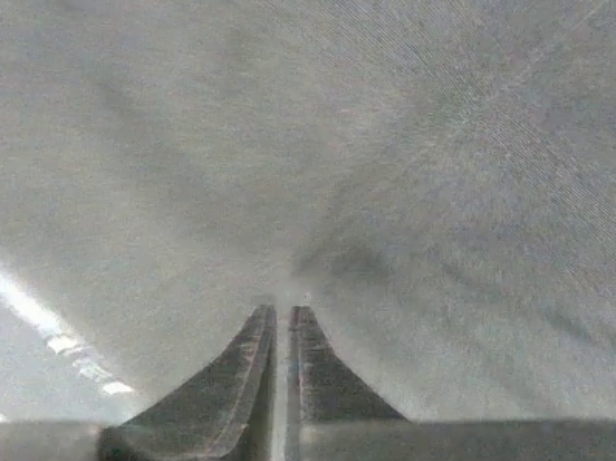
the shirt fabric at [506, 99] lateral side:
right
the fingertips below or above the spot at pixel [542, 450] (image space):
above
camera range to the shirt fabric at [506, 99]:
12 cm
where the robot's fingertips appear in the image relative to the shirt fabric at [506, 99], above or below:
below
